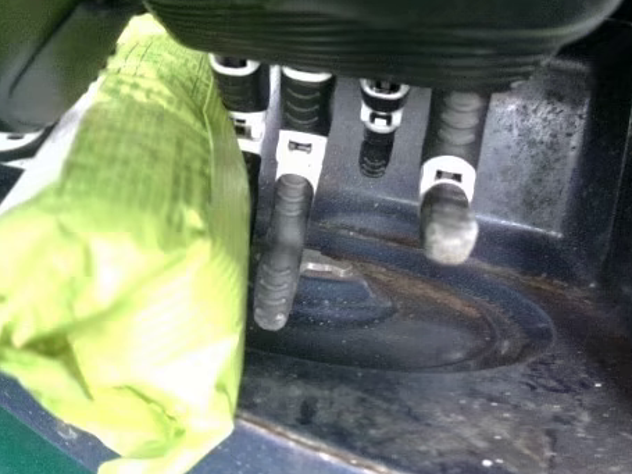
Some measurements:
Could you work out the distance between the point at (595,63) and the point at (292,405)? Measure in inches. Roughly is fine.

Around 12 inches.

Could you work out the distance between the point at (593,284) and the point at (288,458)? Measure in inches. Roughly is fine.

Around 11 inches.

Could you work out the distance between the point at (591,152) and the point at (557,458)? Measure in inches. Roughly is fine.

Around 11 inches.

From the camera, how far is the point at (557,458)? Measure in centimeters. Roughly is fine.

9 centimeters, roughly.

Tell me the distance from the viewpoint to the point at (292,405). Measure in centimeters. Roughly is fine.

11 centimeters, roughly.

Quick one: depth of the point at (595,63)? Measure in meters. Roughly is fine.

Its depth is about 0.30 meters.

